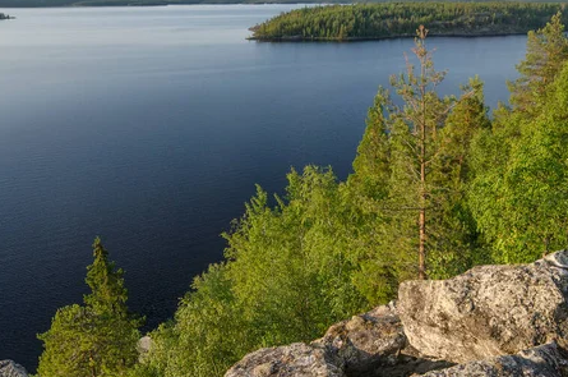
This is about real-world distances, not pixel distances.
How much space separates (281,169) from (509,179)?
5730cm

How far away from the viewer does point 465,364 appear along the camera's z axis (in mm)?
8766

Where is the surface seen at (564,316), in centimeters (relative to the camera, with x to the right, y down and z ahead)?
(588, 268, 1026)

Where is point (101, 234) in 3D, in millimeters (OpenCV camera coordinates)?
(-22256, 5609, 58902)

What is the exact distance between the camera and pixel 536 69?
5093cm

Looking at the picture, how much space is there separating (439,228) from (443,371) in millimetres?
15174

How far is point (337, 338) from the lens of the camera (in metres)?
13.0

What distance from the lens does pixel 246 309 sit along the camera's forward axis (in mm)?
29713

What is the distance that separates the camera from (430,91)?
2158cm

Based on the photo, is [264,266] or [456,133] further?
[456,133]

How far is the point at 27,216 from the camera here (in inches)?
2436

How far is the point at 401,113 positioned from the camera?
2217 cm

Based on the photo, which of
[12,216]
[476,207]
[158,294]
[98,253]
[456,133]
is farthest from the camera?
[12,216]

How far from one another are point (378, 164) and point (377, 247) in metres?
29.2

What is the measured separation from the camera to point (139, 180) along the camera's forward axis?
7160 cm

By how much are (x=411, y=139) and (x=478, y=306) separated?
12.4 meters

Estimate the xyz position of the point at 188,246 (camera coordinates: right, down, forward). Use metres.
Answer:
(-11.53, 6.93, 58.35)

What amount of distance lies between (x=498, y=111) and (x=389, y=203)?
35.3 meters

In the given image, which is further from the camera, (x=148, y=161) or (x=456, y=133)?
(x=148, y=161)

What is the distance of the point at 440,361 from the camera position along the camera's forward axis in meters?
11.6

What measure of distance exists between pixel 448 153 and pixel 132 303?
38.7m

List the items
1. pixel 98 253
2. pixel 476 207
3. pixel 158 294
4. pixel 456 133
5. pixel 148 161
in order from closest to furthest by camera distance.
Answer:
pixel 476 207
pixel 98 253
pixel 456 133
pixel 158 294
pixel 148 161

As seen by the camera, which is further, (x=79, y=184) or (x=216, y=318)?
(x=79, y=184)
